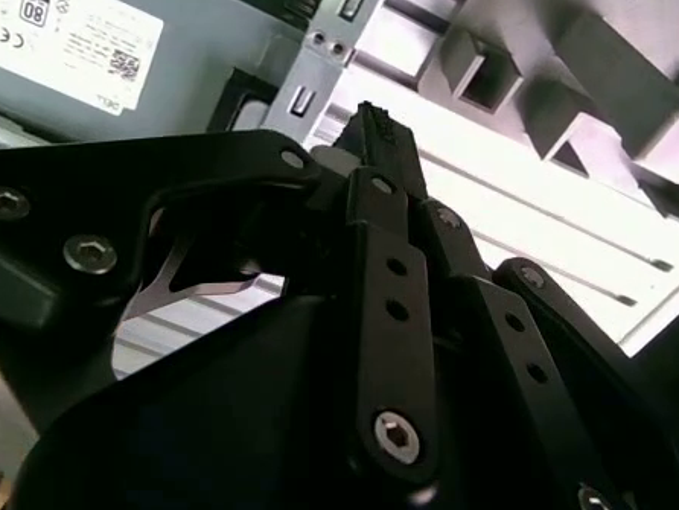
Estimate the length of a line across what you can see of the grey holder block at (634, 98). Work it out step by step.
Real span ≈ 3.1 cm
Endpoints: (612, 125), (660, 70)
Span in pixels = √((660 − 612)² + (125 − 70)²) = 73 px
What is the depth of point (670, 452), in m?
0.086
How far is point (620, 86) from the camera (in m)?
0.279
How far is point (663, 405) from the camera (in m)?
0.097
